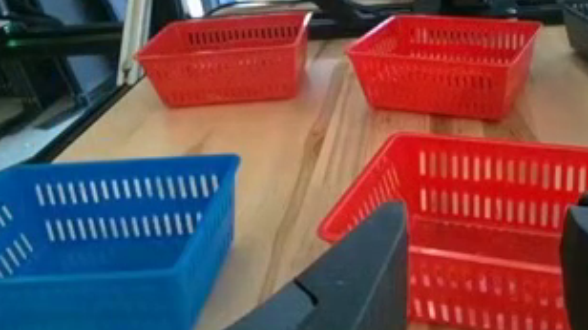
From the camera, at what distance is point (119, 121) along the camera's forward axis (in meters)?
0.61

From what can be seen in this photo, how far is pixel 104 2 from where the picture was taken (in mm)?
2626

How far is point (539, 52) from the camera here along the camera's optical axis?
2.013 feet

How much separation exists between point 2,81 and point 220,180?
2685 millimetres

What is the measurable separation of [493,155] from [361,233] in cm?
28.7

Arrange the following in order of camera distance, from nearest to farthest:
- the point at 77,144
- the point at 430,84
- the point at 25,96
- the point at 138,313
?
the point at 138,313 < the point at 430,84 < the point at 77,144 < the point at 25,96

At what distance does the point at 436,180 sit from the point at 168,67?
306 mm

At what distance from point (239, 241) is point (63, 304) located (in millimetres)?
110

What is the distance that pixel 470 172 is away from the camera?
368 mm

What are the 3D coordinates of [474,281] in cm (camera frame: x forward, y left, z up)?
(28.2, -8.4, -5.5)

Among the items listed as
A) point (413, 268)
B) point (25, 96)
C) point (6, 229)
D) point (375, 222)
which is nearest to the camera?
point (375, 222)

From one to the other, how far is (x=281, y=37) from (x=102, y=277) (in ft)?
1.25

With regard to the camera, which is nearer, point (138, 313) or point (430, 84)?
point (138, 313)

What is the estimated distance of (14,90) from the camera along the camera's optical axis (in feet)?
9.06

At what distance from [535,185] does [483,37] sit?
0.25 metres

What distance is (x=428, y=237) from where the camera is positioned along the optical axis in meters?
0.38

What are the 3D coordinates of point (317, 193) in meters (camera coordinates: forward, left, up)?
(0.441, -0.019, -0.020)

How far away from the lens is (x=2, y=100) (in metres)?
2.79

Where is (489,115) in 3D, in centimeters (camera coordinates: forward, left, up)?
(49.3, -16.2, 4.0)

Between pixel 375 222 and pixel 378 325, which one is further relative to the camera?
pixel 375 222

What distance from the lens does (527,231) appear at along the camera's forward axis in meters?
0.36

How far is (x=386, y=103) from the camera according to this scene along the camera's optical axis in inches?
21.22

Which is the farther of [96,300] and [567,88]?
[567,88]
